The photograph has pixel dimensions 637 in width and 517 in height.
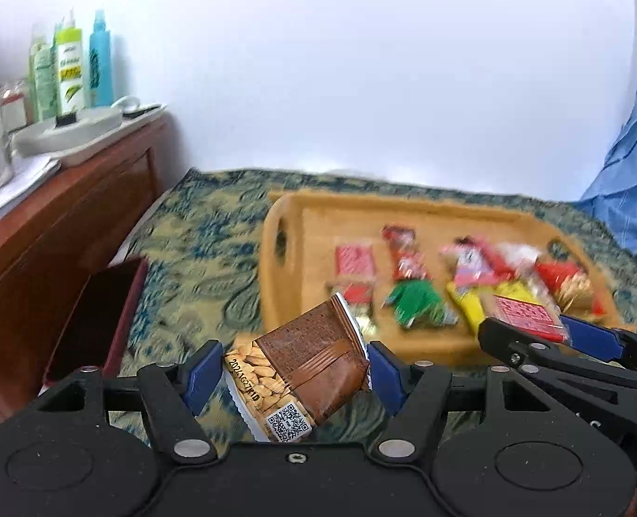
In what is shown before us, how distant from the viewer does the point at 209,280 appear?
1.033ft

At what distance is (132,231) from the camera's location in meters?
0.422

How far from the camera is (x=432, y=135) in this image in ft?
1.987

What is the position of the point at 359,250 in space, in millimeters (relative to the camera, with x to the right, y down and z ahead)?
(40, -8, 341)

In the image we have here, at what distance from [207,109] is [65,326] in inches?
17.84

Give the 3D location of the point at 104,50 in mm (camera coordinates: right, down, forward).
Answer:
(-356, -358, 429)

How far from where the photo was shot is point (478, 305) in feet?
0.870

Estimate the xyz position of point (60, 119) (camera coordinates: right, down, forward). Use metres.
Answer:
(-0.338, -0.188, 0.342)

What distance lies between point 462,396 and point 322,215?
1.110ft

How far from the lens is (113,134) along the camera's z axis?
36.8 centimetres

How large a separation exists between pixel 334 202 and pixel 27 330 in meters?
0.363

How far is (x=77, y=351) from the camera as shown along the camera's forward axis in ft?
0.759

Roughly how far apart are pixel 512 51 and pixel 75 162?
2.409 ft

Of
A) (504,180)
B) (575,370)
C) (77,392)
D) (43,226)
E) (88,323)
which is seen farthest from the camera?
(504,180)

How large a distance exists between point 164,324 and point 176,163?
448 millimetres

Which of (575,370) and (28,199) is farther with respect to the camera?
(28,199)

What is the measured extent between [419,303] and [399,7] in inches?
20.44

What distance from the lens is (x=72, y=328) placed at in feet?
0.838

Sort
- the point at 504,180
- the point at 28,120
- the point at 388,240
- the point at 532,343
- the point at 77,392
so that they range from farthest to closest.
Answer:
the point at 504,180 > the point at 28,120 > the point at 388,240 > the point at 532,343 > the point at 77,392

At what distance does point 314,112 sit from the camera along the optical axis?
22.78 inches

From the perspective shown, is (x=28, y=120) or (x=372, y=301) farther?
(x=28, y=120)

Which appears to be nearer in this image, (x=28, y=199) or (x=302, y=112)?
(x=28, y=199)

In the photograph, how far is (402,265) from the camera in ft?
1.018
